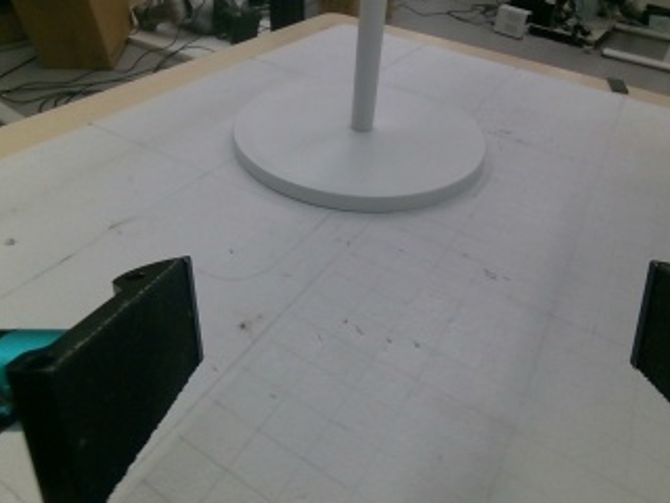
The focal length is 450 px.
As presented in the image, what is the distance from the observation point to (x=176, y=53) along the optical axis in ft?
6.87

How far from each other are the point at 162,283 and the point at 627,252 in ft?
1.01

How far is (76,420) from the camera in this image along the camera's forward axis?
0.205 feet

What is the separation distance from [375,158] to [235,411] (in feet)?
0.71

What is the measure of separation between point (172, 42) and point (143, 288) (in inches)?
95.59

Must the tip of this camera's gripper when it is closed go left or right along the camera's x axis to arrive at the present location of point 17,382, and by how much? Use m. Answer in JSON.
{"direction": "left", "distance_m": 0.058}

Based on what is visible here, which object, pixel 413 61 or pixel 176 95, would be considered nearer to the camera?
pixel 176 95

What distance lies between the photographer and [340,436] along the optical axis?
0.19 metres

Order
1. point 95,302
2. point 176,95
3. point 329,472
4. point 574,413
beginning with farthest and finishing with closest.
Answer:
1. point 176,95
2. point 95,302
3. point 574,413
4. point 329,472

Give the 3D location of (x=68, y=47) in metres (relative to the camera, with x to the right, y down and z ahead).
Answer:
(-1.117, -0.859, 1.976)

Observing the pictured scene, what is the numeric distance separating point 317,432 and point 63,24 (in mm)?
2282

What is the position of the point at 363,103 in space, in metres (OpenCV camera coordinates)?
(0.023, -0.118, 0.360)

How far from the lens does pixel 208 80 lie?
474 millimetres

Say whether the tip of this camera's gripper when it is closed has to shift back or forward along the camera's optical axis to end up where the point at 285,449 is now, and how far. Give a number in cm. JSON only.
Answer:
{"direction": "forward", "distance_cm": 7.3}

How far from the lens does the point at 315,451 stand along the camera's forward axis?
183 mm

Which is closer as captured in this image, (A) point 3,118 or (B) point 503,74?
(B) point 503,74

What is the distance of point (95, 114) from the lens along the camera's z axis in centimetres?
40.4

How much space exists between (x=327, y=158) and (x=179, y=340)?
26.8cm

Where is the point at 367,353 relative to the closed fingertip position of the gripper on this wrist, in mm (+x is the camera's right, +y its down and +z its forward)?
(-3, 43, 111)

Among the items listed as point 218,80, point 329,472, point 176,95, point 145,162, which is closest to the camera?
point 329,472

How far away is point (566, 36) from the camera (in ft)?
9.27

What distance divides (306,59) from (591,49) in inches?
117.73

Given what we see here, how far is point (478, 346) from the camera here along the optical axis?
227 millimetres

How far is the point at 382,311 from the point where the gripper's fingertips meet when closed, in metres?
0.14

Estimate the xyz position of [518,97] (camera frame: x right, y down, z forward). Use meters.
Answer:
(0.203, -0.171, 0.486)

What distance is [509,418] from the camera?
197 millimetres

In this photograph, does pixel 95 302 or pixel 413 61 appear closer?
pixel 95 302
